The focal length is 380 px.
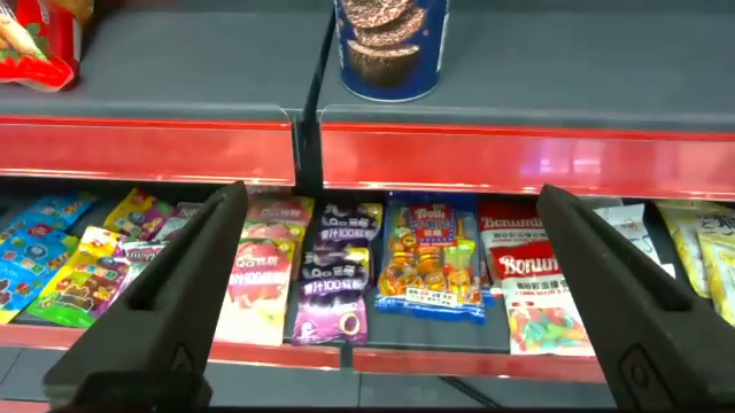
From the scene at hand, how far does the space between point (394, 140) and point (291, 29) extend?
0.477 ft

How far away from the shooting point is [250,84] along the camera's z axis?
0.245 metres

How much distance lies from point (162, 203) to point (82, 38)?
44.2 centimetres

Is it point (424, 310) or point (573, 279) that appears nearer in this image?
point (573, 279)

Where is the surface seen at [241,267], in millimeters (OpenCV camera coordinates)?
(-189, 77, 579)

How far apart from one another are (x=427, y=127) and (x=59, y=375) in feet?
0.632

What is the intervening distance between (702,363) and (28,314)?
819 mm

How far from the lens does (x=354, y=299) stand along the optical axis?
1.843ft

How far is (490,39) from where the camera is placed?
0.887 ft

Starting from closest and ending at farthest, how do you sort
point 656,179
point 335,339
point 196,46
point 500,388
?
point 656,179
point 196,46
point 335,339
point 500,388

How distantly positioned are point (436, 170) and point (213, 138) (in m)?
0.138

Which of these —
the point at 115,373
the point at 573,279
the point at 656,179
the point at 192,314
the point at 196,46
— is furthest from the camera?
the point at 196,46

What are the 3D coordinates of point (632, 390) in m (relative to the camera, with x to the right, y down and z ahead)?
(0.058, 0.038, 0.082)

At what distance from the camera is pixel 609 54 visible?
256mm

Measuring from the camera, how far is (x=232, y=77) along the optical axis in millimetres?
250

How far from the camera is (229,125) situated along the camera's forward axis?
227mm

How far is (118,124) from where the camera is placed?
0.234m

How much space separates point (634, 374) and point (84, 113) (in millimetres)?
298

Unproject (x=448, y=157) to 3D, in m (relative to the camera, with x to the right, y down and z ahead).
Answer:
(0.049, -0.035, 0.222)

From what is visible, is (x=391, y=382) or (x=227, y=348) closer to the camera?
(x=227, y=348)

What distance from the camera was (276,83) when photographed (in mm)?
244

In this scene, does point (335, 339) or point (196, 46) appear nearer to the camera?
point (196, 46)

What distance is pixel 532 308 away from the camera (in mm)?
546
